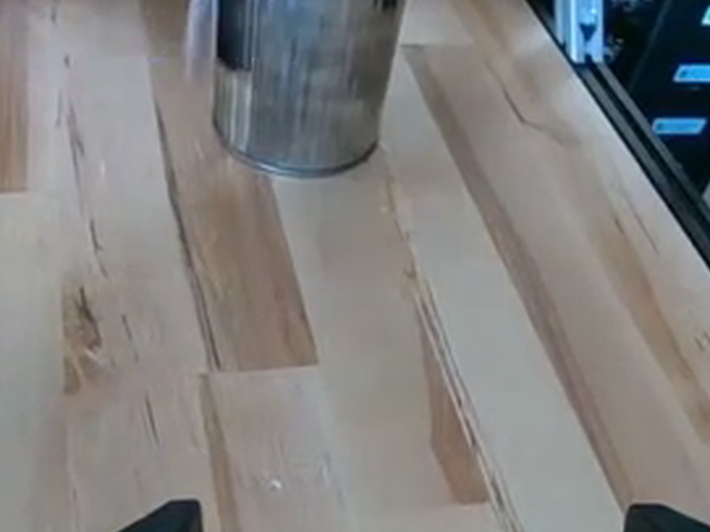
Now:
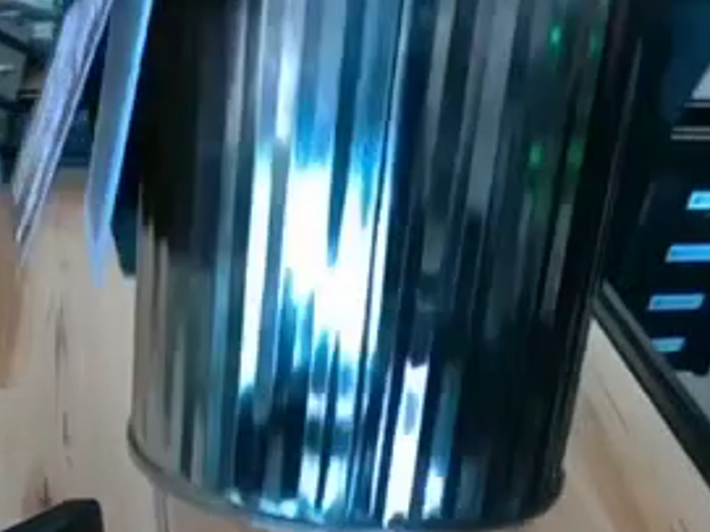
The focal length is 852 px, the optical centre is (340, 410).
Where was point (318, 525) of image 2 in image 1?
moved
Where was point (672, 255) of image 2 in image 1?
[680, 75]
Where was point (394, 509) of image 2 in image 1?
moved
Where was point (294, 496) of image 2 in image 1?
moved
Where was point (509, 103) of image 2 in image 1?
moved
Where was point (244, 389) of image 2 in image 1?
moved
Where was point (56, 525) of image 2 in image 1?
on the gripper
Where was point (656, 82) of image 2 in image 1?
moved
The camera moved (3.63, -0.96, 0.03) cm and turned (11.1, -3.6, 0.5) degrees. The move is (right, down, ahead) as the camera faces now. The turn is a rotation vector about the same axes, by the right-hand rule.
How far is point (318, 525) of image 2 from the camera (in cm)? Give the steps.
In image 1: it moved, so can't triangulate
Depth by eye ≈ 11.8 cm
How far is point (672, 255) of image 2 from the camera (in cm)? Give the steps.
In image 1: (680, 75)
Lens distortion: small
With the camera's turn undone = (680, 75) rotated by (-11.1, 3.6, -0.5) degrees = (721, 245)
Shift in x = 721 - 672 = 49 px
Pixels from centre = 721 - 340 = 381 px
Depth = (focal length × move right - pixels from centre × move ahead) / shift = (852 × 3.63 - 381 × 0.03) / 49 = (3092.76 - 11.43) / 49 = 3081.33 / 49 = 62.9 cm
